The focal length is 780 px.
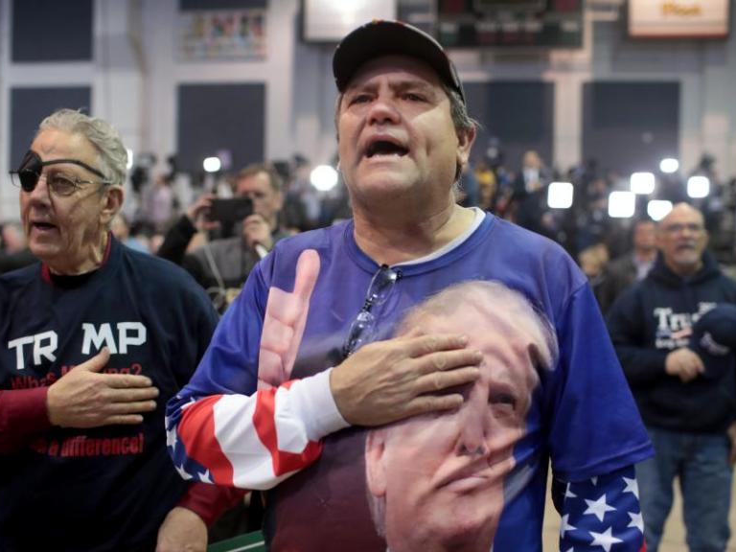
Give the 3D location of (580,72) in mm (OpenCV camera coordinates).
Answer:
(4585, -4398, 16931)

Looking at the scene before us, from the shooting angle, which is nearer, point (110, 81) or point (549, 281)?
point (549, 281)

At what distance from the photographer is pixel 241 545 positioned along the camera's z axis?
1804 mm

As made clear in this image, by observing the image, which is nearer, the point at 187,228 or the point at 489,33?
the point at 187,228

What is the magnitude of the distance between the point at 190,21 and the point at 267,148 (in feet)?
11.3

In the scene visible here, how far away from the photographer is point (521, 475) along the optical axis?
55.8 inches

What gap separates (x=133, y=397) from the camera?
6.49 ft

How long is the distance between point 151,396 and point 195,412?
0.63 m

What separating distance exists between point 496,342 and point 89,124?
1391 millimetres

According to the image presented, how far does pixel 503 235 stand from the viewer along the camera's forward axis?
5.00 feet

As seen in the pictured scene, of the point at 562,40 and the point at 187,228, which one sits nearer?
the point at 187,228

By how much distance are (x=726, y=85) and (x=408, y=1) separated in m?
7.00

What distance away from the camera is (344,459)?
1380 millimetres

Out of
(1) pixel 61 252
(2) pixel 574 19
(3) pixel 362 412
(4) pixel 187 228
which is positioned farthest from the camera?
(2) pixel 574 19

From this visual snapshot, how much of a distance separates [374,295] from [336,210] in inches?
415

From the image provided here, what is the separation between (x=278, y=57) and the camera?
17573 millimetres

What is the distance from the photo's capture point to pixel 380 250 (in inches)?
60.1

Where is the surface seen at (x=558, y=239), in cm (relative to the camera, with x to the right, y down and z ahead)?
(239, -46, 986)

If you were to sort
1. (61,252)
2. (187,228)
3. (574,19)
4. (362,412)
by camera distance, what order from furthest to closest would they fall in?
1. (574,19)
2. (187,228)
3. (61,252)
4. (362,412)

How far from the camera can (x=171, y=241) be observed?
12.5ft

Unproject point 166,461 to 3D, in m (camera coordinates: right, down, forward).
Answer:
(-0.53, 0.49, 2.08)

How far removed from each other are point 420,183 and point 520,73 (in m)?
16.4

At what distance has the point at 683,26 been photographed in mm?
16125
